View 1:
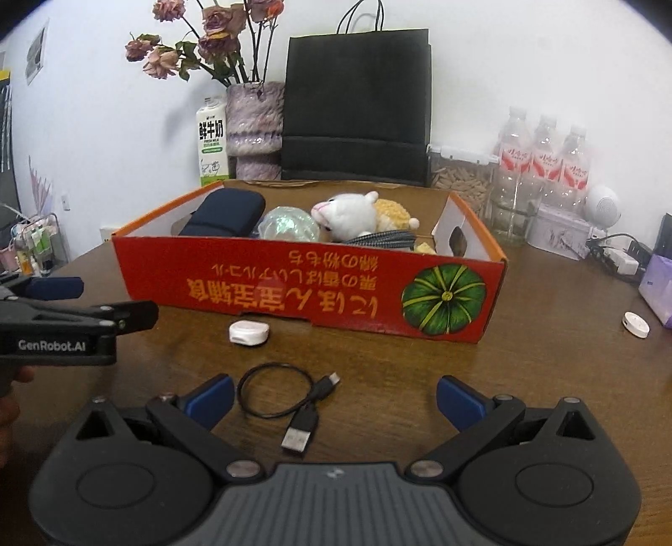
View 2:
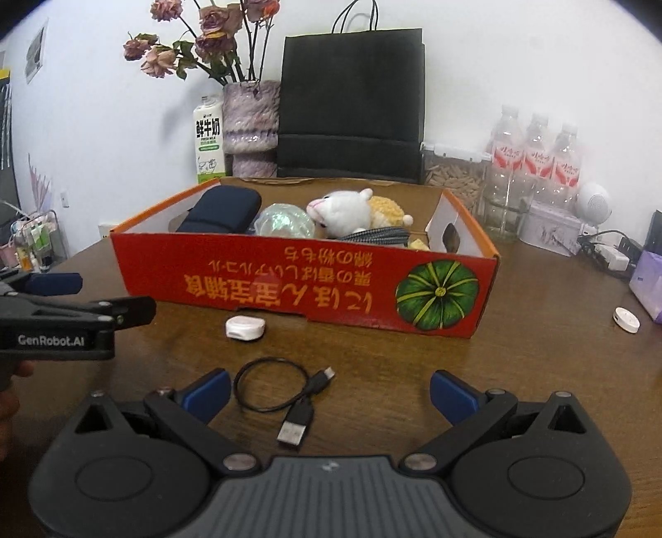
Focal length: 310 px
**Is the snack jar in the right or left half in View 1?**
right

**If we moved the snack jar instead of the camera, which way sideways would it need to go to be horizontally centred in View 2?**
left

